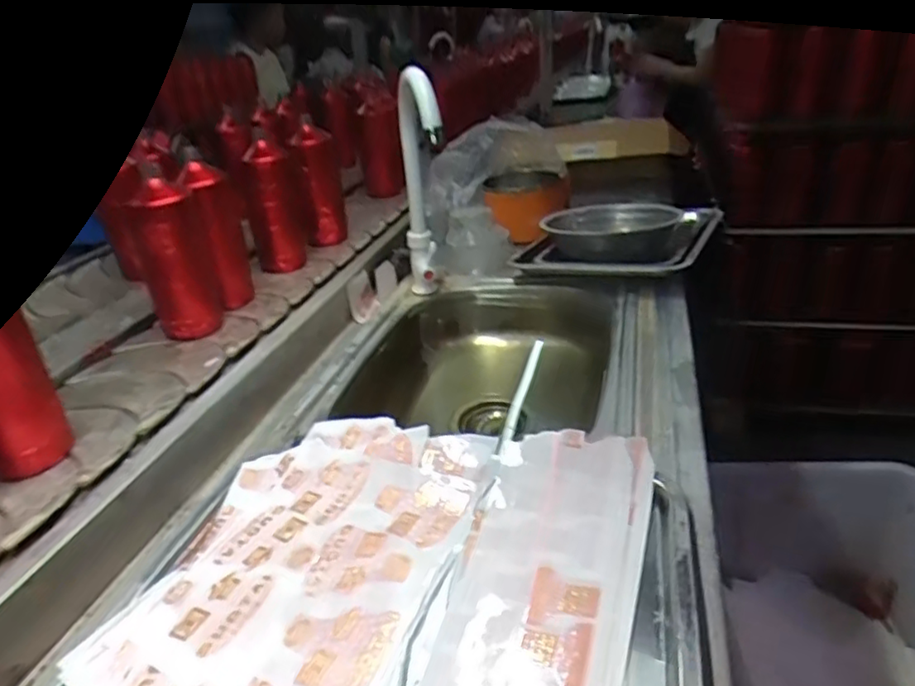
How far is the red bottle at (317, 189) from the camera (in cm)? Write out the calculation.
Opposite edges: (305, 116), (330, 246)
Actual size ≈ 22.3 cm
Size in pixels = √((330 − 305)² + (246 − 116)²) = 132 px
Focal length ≈ 640 px
Distance = focal length × actual size ÷ size in pixels = 640 × 22.3 ÷ 132 = 108.1 cm
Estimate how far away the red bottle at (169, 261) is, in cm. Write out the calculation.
Opposite edges: (144, 159), (200, 339)
Actual size ≈ 23.7 cm
Size in pixels = √((200 − 144)² + (339 − 159)²) = 189 px
Distance = focal length × actual size ÷ size in pixels = 640 × 23.7 ÷ 189 = 80.3 cm
